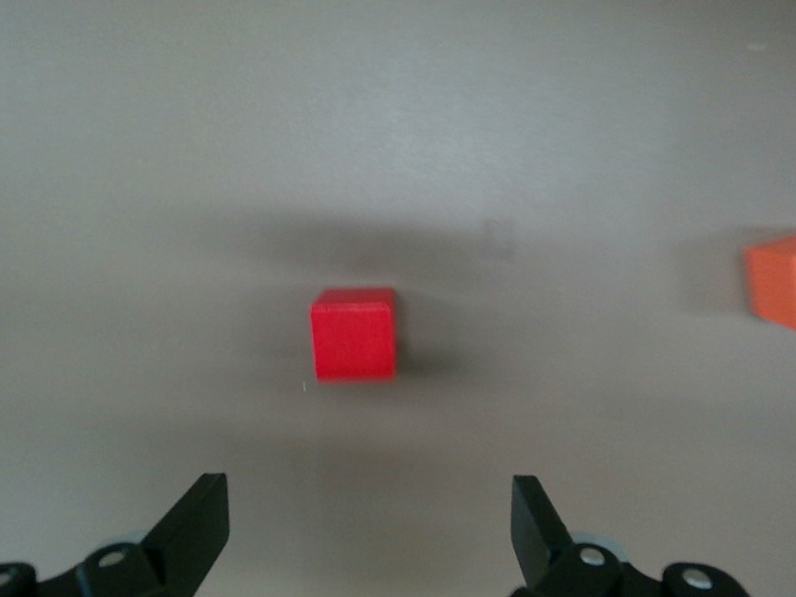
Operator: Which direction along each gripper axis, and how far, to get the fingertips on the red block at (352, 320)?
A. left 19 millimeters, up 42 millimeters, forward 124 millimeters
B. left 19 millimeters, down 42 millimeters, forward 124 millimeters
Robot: A
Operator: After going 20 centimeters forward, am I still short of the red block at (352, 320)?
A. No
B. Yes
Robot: A
